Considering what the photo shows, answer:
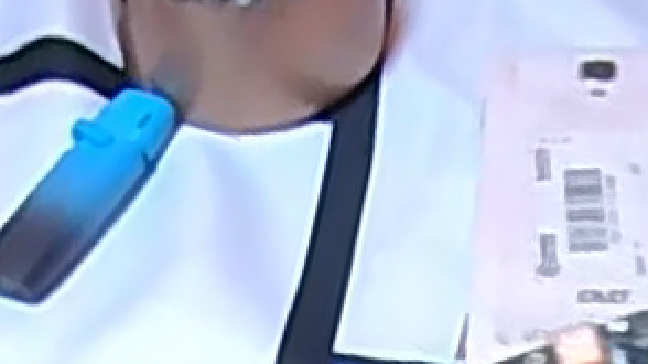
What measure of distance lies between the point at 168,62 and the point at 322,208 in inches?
2.98

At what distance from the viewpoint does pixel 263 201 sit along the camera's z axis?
48.2 cm

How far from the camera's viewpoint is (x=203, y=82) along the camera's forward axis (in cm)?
50.7

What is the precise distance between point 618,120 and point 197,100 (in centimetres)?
13.4

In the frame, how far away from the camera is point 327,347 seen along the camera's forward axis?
0.43 metres

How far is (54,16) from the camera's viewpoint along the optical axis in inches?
21.51

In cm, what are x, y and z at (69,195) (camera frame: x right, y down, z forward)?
(-7.6, 0.4, 48.0)

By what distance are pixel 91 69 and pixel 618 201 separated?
0.19m

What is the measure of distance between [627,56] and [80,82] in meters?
0.18

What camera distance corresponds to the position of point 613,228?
0.44 m

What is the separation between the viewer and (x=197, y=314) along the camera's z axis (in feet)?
1.47

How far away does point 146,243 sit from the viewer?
47.0 cm

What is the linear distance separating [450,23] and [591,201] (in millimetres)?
108

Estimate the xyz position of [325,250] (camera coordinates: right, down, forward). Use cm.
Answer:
(0.0, 2.0, 46.3)

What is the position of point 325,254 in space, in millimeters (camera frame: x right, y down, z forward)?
(0, 21, 461)

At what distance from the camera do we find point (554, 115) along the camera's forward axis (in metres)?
0.48

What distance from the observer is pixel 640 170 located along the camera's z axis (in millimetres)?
458

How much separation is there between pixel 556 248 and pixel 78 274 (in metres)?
0.14
